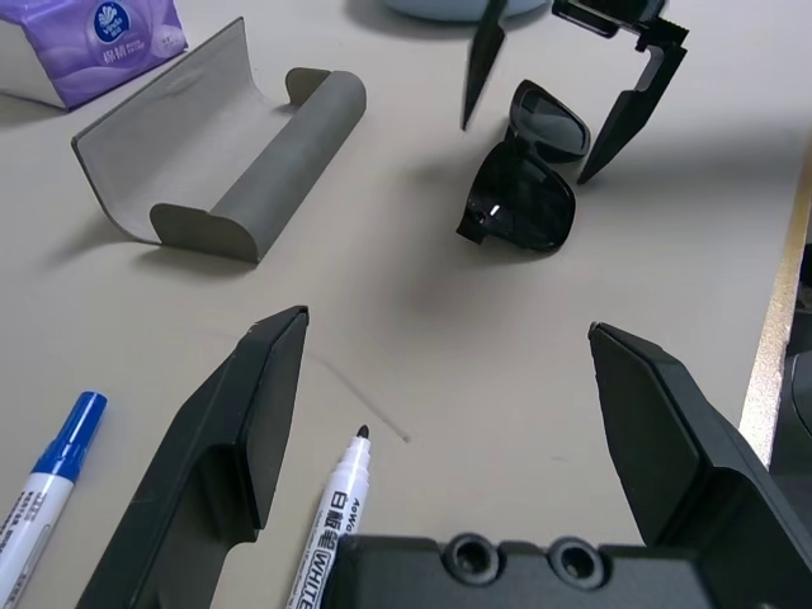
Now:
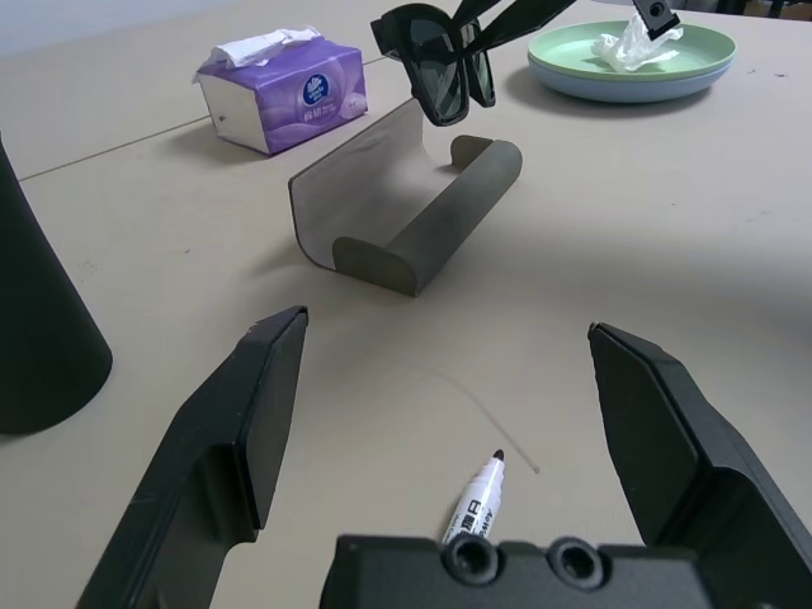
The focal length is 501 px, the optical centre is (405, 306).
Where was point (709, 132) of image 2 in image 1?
[553, 48]
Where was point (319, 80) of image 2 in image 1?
[113, 10]
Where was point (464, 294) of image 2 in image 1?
[314, 252]
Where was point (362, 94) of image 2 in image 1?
[176, 26]
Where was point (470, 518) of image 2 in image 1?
[334, 514]
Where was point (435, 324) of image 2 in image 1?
[284, 291]
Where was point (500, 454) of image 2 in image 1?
[365, 431]
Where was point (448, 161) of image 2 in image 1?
[286, 100]
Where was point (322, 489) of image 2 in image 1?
hidden
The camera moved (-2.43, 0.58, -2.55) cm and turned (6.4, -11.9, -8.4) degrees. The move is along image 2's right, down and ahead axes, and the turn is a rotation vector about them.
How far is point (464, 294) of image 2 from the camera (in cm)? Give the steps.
Match in image 1: (314, 252)
Lens distortion: small
With the camera's turn undone = (314, 252) rotated by (-6.4, 11.9, 8.4) degrees = (424, 304)
Disparity in x = 424 − 464 = -40 px
Pixels from centre = 424 − 405 = 19 px
Depth = (focal length × move right − pixels from centre × move ahead) / disparity = (501 × (-2.43) − 19 × (-2.55)) / (-40) = (-1217.43 − (-48.45)) / (-40) = -1168.98 / (-40) = 29.2 cm
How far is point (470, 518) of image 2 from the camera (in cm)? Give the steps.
Match in image 1: (334, 514)
Lens distortion: small
With the camera's turn undone = (334, 514) rotated by (-6.4, 11.9, 8.4) degrees = (402, 574)
Disparity in x = 402 − 470 = -68 px
Pixels from centre = 402 − 405 = -3 px
Depth = (focal length × move right − pixels from centre × move ahead) / disparity = (501 × (-2.43) − (-3) × (-2.55)) / (-68) = (-1217.43 − 7.65) / (-68) = -1225.08 / (-68) = 18.0 cm
